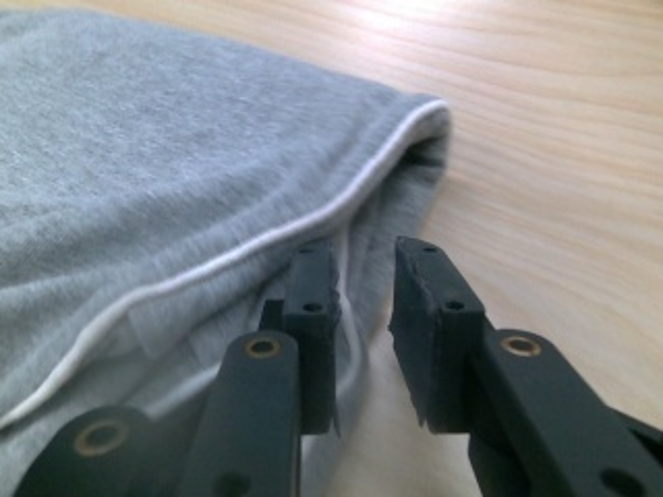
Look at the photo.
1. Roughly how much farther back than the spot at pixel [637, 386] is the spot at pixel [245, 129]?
0.026 m
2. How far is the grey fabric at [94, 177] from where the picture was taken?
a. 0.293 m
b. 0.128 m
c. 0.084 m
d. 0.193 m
b
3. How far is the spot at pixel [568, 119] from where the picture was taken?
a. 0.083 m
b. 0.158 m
b
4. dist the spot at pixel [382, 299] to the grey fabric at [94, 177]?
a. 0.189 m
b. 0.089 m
b
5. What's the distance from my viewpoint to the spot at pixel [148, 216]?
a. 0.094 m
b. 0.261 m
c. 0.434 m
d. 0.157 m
a
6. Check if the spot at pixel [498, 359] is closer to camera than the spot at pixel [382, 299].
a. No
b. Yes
b
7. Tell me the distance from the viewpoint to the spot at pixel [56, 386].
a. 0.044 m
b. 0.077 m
b
